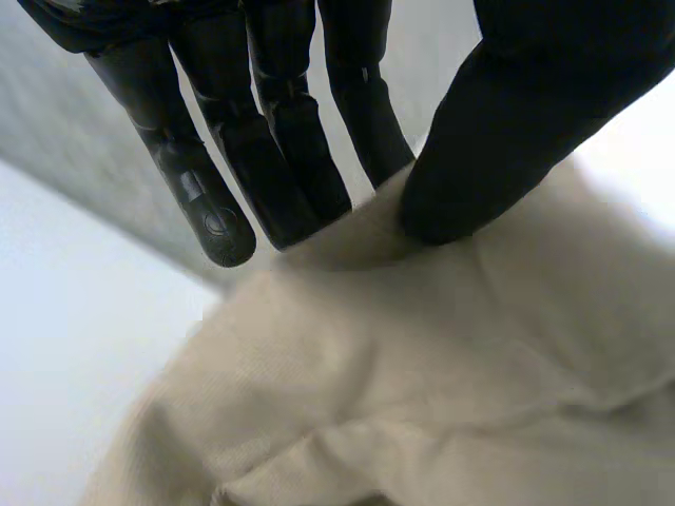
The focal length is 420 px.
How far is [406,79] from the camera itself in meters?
0.546

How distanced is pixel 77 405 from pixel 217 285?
0.236 metres

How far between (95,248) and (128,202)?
0.073 meters

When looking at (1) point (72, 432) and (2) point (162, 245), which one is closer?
(1) point (72, 432)

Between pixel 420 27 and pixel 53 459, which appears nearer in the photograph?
pixel 53 459

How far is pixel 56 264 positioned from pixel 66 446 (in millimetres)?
203

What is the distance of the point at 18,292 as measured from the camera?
1.437ft

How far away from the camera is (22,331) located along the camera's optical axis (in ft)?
1.369

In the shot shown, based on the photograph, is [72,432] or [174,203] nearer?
[72,432]

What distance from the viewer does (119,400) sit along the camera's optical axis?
407mm

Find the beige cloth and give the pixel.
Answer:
(423, 369)

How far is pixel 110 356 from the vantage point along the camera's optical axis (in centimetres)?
42.8

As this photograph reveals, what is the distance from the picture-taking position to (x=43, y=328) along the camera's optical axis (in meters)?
0.425

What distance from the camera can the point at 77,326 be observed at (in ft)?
1.437

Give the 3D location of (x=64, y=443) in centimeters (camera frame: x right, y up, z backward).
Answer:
(-25.2, -17.2, -37.8)

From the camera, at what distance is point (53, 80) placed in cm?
47.5

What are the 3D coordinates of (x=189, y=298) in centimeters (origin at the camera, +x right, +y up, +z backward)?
(-19.0, -5.4, -52.8)

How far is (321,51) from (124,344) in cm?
41.5
